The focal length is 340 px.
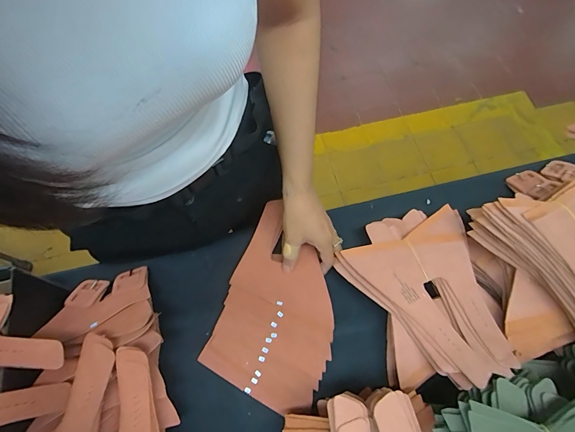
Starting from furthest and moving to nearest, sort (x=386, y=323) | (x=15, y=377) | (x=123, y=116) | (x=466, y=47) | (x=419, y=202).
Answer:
(x=466, y=47), (x=419, y=202), (x=386, y=323), (x=15, y=377), (x=123, y=116)

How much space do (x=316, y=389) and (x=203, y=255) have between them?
25.3cm

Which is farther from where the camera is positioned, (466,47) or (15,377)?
(466,47)

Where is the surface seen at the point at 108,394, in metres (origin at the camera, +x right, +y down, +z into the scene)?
(-0.206, 0.205, 0.385)

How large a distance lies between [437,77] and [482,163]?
1.701ft

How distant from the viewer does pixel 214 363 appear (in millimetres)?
453

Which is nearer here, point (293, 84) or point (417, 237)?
point (293, 84)

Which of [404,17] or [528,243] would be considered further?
[404,17]

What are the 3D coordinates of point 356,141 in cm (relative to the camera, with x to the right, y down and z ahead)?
(30.9, -33.5, 151.2)

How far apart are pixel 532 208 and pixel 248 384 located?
41.5 cm

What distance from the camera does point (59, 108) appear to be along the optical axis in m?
0.18

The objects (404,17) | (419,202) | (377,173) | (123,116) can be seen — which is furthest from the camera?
(404,17)

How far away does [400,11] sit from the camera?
193.7cm

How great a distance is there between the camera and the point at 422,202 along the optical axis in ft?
1.82

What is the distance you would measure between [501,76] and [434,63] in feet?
1.04

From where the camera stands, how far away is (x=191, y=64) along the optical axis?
21.2 cm

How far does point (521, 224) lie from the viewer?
38.7cm

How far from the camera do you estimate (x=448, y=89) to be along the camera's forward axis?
5.286 feet

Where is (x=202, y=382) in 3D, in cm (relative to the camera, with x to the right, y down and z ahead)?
(-11.4, 22.4, 45.1)

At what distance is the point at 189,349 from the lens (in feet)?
1.54

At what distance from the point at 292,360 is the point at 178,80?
373 millimetres

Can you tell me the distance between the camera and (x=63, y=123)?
0.19m

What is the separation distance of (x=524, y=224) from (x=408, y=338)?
0.631 feet
